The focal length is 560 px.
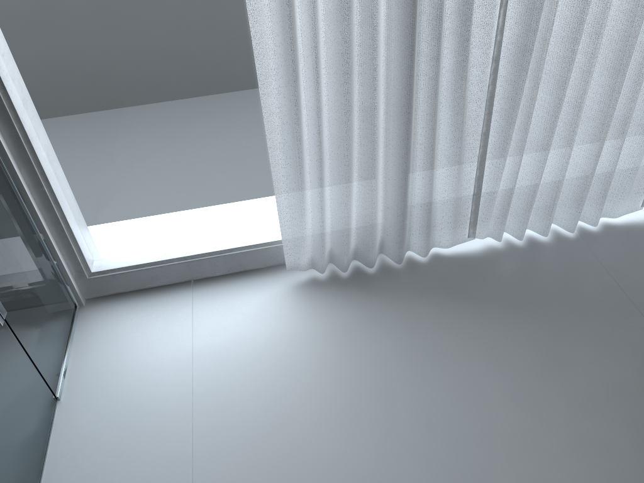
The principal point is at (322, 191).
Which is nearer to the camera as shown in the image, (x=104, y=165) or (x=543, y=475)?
(x=543, y=475)

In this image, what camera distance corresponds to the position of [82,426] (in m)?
1.44

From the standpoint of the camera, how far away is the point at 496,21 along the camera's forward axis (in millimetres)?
1367

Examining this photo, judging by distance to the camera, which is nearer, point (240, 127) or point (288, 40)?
point (288, 40)

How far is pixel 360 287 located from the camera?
1.75 meters

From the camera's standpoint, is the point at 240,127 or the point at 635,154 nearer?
the point at 240,127

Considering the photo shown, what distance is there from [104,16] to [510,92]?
41.2 inches

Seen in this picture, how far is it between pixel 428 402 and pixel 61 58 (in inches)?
49.7

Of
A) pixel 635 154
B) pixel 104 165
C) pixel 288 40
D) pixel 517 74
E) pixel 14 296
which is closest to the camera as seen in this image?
pixel 288 40

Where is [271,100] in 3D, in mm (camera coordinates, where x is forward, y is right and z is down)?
(1407, -128, -231)

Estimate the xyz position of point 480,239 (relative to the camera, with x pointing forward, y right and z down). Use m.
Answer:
(1.89, 0.54, 0.16)

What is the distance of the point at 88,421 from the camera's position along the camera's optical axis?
4.76 feet

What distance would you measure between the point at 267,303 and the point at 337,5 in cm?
92

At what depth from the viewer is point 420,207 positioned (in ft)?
5.61

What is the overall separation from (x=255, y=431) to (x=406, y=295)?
0.60m

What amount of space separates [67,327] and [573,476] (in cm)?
140

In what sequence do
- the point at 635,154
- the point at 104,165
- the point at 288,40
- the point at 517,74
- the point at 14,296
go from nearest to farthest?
the point at 288,40 < the point at 14,296 < the point at 517,74 < the point at 104,165 < the point at 635,154

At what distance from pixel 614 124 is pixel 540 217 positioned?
1.20 ft

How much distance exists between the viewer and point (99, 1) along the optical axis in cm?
129

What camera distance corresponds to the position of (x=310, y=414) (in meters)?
1.43

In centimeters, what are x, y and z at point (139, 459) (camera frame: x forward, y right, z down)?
(136, -45, 66)

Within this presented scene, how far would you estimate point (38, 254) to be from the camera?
5.01 ft

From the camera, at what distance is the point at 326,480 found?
130cm
